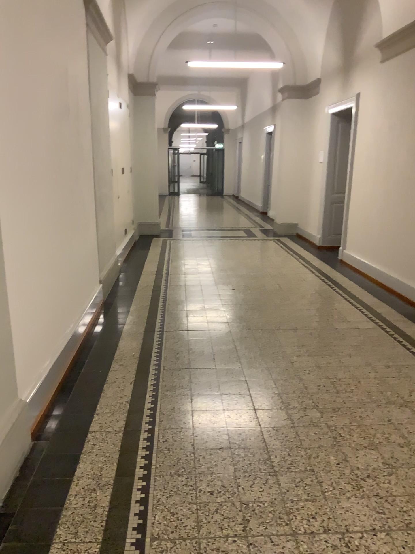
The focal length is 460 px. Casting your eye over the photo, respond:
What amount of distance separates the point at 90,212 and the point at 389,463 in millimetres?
3389

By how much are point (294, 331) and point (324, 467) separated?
1.93 metres

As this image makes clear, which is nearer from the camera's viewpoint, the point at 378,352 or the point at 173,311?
the point at 378,352

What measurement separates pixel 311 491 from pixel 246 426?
0.60 meters

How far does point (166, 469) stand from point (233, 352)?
1.54 meters

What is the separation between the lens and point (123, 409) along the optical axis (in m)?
2.87

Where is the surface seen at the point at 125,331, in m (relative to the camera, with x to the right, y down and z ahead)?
(-0.74, 0.55, 4.19)

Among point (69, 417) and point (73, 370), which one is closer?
point (69, 417)

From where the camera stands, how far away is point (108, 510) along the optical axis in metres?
2.03

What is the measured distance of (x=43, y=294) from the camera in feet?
9.43

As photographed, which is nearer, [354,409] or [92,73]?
[354,409]

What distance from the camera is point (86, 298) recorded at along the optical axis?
4344 mm

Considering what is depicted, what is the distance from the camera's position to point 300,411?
2.87 meters

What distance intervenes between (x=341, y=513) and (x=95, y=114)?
4251mm

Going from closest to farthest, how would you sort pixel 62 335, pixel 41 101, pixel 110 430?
pixel 110 430 → pixel 41 101 → pixel 62 335

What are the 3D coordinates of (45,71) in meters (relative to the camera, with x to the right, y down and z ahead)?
(-1.03, -1.27, 2.93)

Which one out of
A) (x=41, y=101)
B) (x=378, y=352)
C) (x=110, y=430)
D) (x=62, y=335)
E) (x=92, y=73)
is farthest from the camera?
(x=92, y=73)

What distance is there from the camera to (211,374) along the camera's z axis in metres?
3.37

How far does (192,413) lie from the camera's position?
112 inches

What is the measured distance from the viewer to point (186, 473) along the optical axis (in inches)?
89.6

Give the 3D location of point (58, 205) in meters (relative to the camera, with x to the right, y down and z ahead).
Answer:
(-1.06, -0.47, 3.28)

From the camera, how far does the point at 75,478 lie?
223 centimetres

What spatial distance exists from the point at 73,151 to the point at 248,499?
9.51 feet
